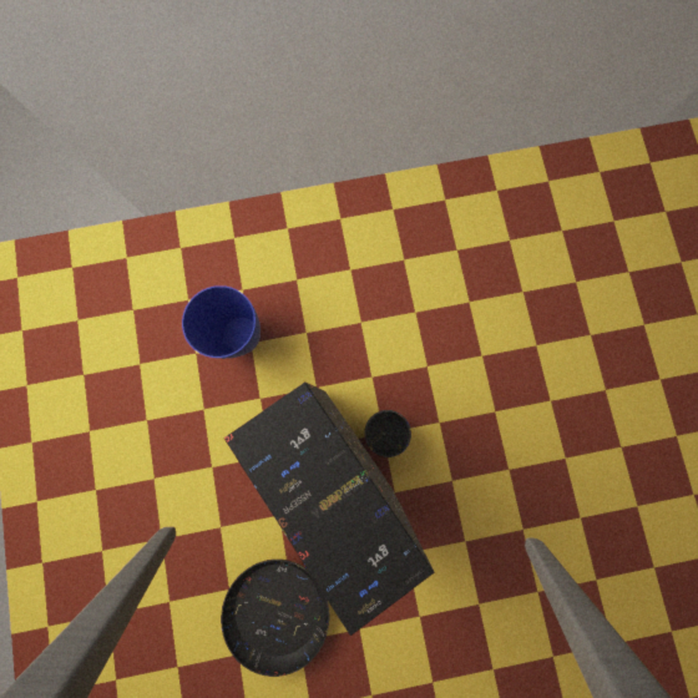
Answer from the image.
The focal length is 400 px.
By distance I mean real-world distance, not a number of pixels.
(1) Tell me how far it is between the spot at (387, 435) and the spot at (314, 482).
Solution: 7.4 inches.
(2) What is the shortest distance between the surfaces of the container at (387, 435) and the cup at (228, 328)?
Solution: 4.7 inches.
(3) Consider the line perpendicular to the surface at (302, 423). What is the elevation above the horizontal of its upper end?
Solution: 90 degrees.
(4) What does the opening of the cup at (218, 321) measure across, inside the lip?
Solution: 2.3 inches.
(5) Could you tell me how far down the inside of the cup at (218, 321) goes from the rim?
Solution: 2.7 inches.
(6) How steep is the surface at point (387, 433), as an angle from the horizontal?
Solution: 0 degrees.
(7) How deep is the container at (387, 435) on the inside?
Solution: 1.1 inches.
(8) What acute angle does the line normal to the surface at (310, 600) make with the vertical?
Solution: 0 degrees.
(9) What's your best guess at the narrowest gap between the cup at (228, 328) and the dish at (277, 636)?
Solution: 7.1 inches.
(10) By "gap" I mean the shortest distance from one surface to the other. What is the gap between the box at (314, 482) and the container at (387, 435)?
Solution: 0.2 inches.
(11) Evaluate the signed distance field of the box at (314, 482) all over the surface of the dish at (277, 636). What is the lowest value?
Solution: 2.0 inches.
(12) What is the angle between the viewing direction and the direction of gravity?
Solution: 7 degrees.
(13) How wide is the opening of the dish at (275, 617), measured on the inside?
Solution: 3.6 inches.
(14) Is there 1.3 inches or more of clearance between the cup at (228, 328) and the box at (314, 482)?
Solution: Yes.
